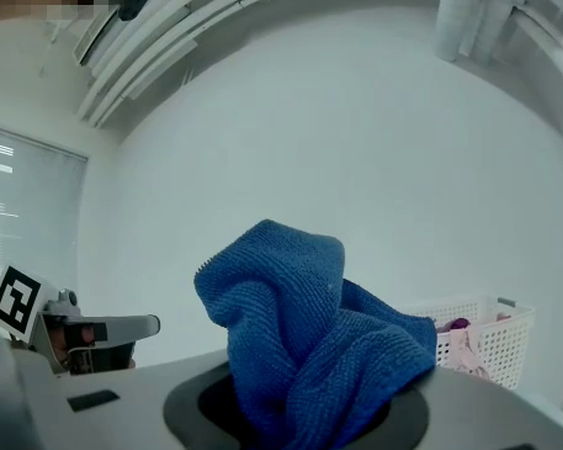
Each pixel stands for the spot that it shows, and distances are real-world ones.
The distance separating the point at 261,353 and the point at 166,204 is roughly 47 inches.
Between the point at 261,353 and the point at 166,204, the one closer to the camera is the point at 261,353.
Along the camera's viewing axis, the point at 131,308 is 42 inches out.
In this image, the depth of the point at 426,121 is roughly 22 inches.
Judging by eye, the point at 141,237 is 44 inches from the camera.
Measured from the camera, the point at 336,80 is 29 inches away.
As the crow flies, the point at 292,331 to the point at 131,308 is 62 inches.
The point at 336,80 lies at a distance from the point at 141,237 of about 57 inches.
